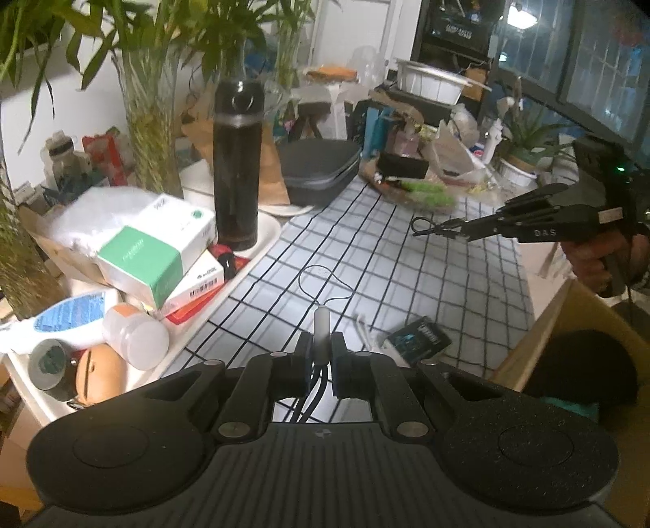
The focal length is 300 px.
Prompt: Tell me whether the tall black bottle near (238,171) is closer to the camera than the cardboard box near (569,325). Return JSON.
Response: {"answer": false}

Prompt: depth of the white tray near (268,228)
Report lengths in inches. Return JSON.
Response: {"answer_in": 18.8}

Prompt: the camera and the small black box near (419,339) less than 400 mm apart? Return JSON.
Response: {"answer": true}

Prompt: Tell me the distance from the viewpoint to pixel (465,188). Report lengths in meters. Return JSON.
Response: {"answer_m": 0.750}

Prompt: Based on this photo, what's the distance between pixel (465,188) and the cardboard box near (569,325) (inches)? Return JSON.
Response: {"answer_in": 23.9}

